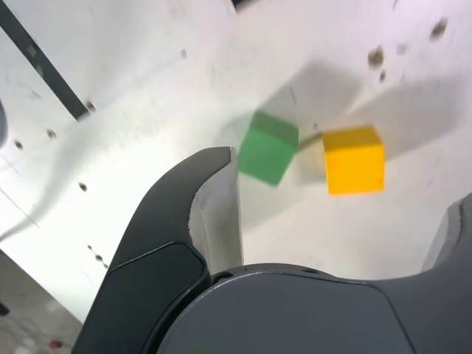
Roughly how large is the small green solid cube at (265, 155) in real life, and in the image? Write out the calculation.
Real size ≈ 5.2 cm
Opposite edges: (256, 177), (281, 120)
Size in pixels = √((281 - 256)² + (177 - 120)²) = 62 px
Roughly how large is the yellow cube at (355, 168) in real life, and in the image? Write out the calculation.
Real size ≈ 5.3 cm
Opposite edges: (351, 128), (358, 193)
Size in pixels = √((358 - 351)² + (193 - 128)²) = 65 px
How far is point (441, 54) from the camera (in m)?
0.197
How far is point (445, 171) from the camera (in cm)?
23.7
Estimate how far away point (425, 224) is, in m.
0.266
